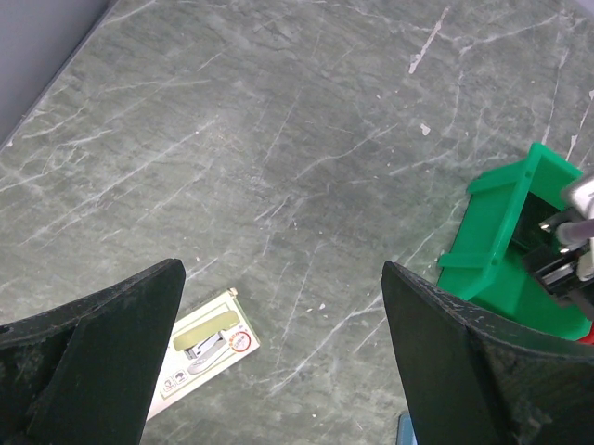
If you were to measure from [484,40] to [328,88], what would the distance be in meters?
0.21

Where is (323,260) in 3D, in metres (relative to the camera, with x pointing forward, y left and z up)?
(0.358, -0.027, -0.035)

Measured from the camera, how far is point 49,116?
31.5 cm

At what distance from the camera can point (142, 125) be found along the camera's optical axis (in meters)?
0.33

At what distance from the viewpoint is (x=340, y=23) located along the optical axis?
388 mm

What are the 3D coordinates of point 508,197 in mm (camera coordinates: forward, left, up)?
(331, -195, 25)

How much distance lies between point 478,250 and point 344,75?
0.728 ft

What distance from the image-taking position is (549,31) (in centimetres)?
45.4

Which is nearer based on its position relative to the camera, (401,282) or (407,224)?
(401,282)

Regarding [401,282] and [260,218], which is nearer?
[401,282]

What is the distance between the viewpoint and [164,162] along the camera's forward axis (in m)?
0.33

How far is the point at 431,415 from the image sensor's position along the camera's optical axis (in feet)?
0.34

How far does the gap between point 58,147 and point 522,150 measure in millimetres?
489

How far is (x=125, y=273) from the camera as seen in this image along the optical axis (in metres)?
0.32

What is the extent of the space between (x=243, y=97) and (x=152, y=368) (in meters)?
0.29

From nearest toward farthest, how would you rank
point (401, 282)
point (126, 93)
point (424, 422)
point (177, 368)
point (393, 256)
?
point (424, 422), point (401, 282), point (177, 368), point (126, 93), point (393, 256)

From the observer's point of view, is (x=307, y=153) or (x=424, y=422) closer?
(x=424, y=422)

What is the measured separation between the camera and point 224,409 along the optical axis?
12.76 inches

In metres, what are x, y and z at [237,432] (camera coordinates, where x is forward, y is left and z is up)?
(0.325, 0.053, -0.187)

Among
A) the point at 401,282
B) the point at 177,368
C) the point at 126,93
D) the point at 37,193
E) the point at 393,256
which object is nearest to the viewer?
the point at 401,282

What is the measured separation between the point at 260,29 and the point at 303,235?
8.44 inches

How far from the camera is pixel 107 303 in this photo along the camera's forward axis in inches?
3.84

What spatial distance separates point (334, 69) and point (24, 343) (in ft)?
1.23
